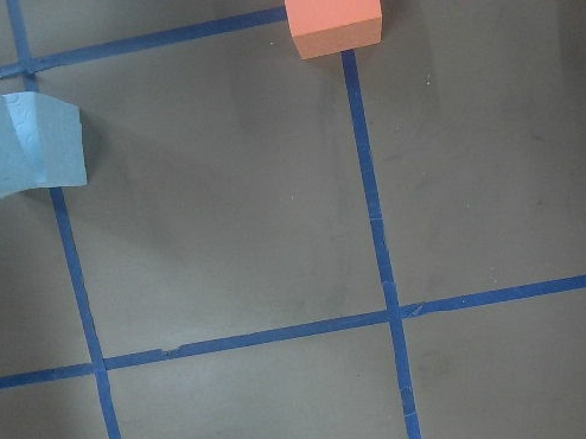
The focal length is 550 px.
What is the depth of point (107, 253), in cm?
43.6
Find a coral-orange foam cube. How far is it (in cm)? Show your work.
Pixel: (326, 26)
Edges: (291, 29), (380, 29)
Size in the image = 380 - 291 = 89 px
Real size ≈ 6.2 cm
Distance = focal length * real size / size in the image = 550 * 6.2 / 89 = 38.3 cm
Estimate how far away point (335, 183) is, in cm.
42.2
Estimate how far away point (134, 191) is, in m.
0.428
